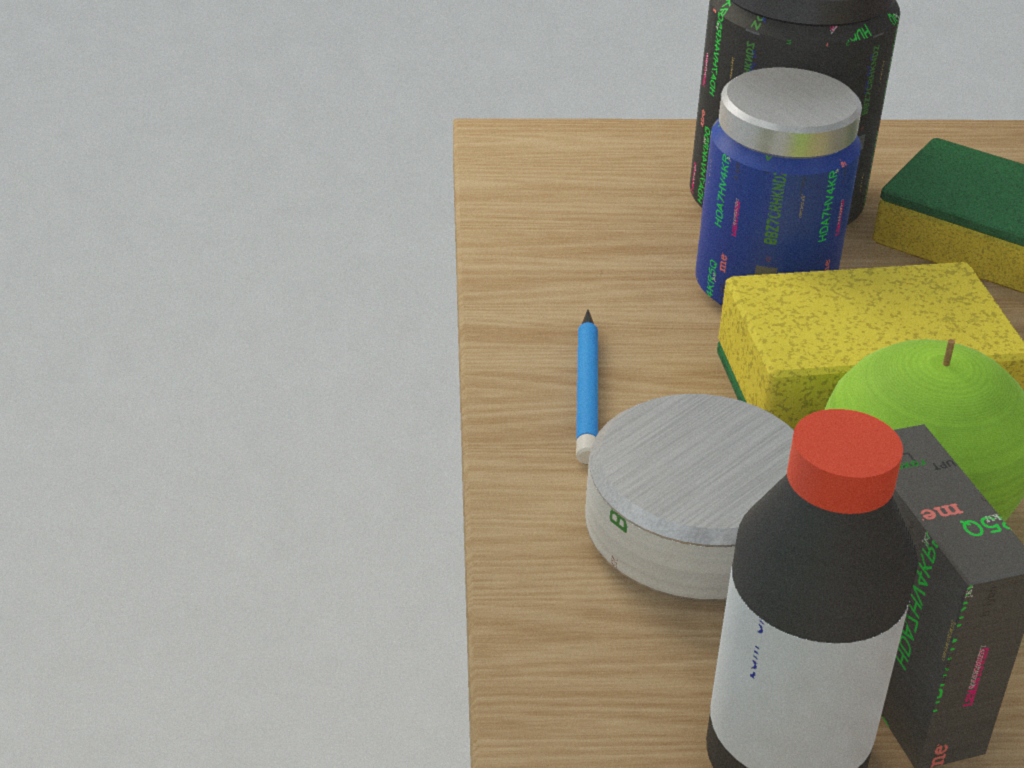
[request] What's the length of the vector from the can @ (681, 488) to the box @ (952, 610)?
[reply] 12.1 centimeters
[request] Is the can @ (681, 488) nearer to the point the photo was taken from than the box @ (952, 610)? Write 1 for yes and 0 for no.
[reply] 0
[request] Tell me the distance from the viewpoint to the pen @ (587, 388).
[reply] The camera is 64.6 centimeters from the pen @ (587, 388).
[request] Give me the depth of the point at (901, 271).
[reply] Maybe 66.8 centimeters.
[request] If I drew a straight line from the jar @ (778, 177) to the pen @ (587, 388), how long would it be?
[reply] Estimated: 12.0 centimeters.
